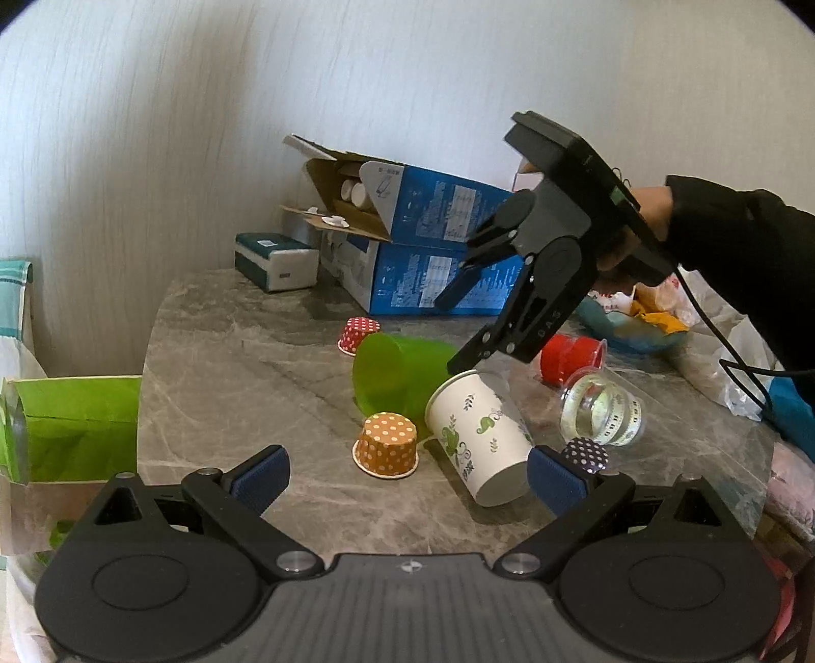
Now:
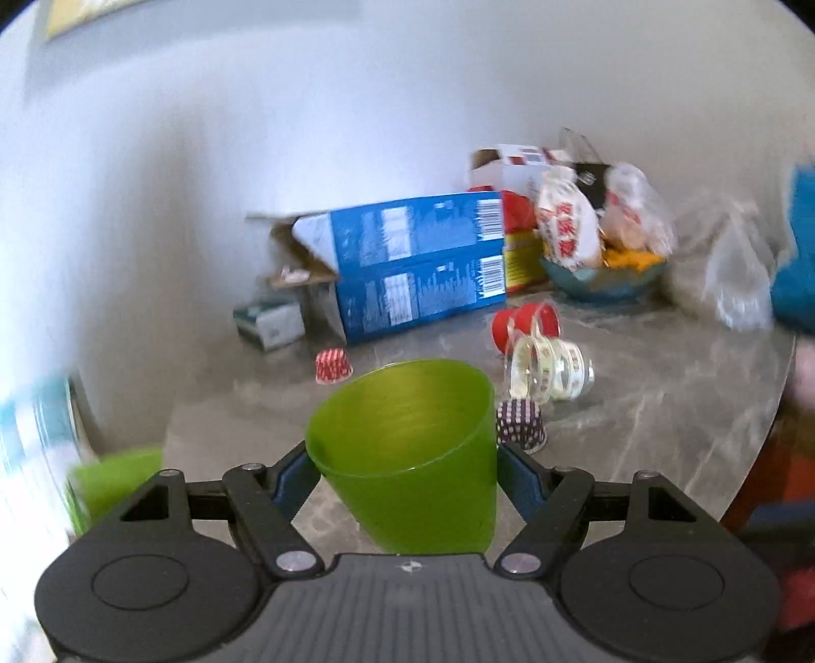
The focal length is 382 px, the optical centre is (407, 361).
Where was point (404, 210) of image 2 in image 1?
[474, 194]
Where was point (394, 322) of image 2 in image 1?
[422, 303]
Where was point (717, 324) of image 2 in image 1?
[717, 403]
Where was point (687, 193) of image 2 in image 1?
hidden
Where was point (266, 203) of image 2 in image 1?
[310, 132]
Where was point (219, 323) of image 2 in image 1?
[216, 242]
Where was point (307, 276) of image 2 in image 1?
[346, 224]
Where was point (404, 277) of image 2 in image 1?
[449, 261]
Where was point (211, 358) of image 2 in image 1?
[200, 282]
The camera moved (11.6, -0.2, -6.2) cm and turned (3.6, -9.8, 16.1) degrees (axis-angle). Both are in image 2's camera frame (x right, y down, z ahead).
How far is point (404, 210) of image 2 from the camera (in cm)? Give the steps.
Match in image 1: (474, 194)
Lens distortion: too large to triangulate
Depth ≈ 54.6 cm
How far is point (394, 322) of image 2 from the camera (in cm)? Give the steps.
Match in image 1: (422, 303)
Lens distortion: small
With the camera's turn undone = (422, 303) rotated by (-3.6, 9.8, -16.1) degrees = (474, 315)
Parallax in x = 474 - 394 = 80 px
Pixels from centre = 474 - 407 = 67 px
Depth = (focal length × move right - pixels from centre × move ahead) / parallax = (382 × 11.6 - 67 × (-6.2)) / 80 = (4431.2 - (-415.4)) / 80 = 4846.6 / 80 = 60.6 cm
